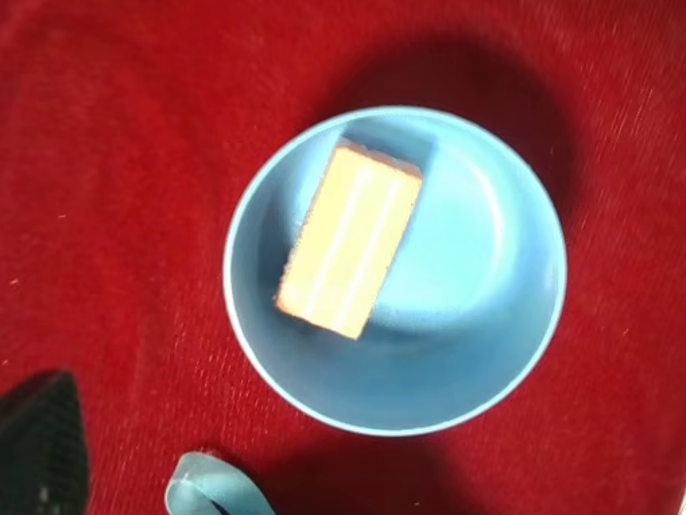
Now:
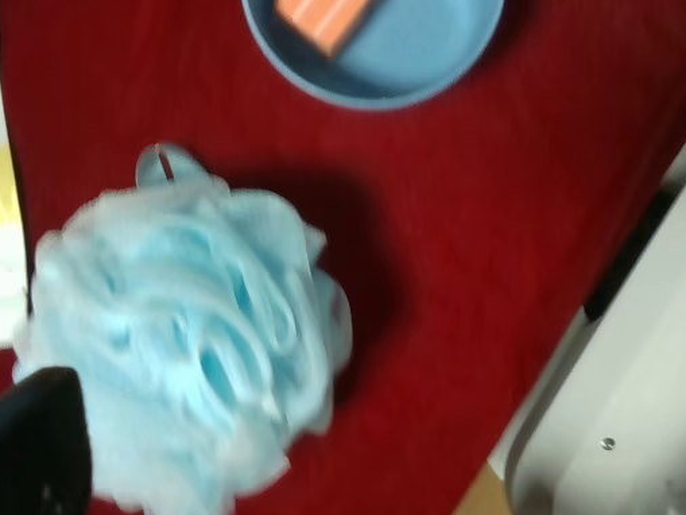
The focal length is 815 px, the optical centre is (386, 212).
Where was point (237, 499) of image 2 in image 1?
out of view
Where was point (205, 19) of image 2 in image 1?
[191, 300]
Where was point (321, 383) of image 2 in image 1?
out of view
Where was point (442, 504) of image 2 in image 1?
out of view
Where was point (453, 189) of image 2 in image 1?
[531, 412]
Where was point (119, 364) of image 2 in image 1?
out of view
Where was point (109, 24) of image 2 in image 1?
[79, 335]
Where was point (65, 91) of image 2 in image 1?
hidden
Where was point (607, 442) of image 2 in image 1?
out of view
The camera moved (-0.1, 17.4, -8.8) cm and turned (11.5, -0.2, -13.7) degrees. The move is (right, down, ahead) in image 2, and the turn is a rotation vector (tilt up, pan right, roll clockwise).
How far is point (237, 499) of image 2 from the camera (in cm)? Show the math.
Match in image 1: out of view, so can't triangulate
Depth ≈ 41.0 cm
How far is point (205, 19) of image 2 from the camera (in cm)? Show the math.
Match in image 1: (191, 300)
Lens distortion: small
Without the rotation = (191, 300) rotated by (-11.5, 0.2, 13.7) degrees = (151, 418)
Disparity in y = 418 - 19 = 399 px
Pixels from centre = 418 - 212 = 206 px
Depth = (focal length · move down - pixels from centre · move ahead) / disparity = (815 · 17.4 - 206 · (-8.8)) / 399 = (14181 - (-1812.8)) / 399 = 15993.8 / 399 = 40.1 cm
